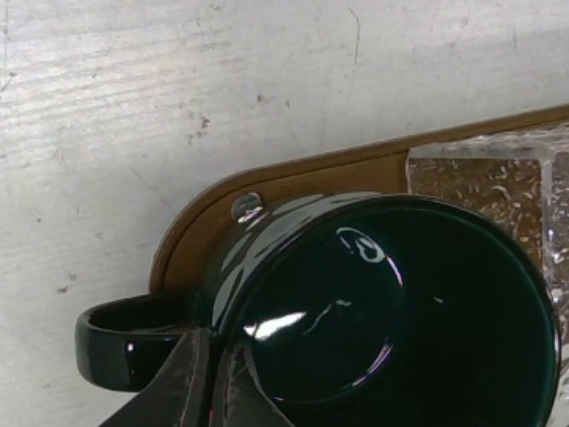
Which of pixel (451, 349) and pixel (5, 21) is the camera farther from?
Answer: pixel (5, 21)
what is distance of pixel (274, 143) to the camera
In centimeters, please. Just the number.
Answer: 24.8
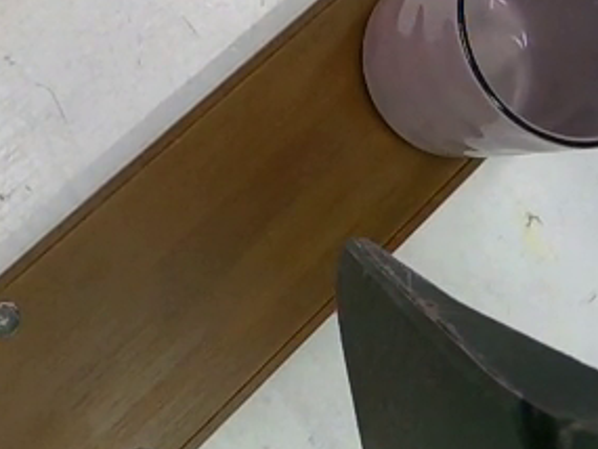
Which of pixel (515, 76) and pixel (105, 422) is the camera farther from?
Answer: pixel (515, 76)
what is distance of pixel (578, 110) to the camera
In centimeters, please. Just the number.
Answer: 32.9
